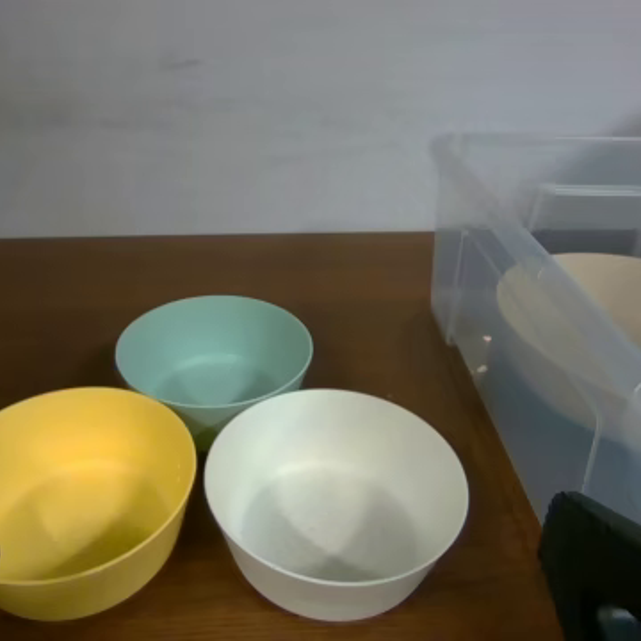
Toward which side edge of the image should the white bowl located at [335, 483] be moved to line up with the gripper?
left
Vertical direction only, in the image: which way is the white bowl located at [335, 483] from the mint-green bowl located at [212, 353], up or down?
down
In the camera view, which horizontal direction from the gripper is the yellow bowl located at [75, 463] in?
left
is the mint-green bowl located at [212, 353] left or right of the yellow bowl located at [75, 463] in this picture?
right
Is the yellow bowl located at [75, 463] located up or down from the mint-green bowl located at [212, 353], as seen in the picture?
down
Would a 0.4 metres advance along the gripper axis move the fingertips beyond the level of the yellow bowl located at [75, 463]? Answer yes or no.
Yes.
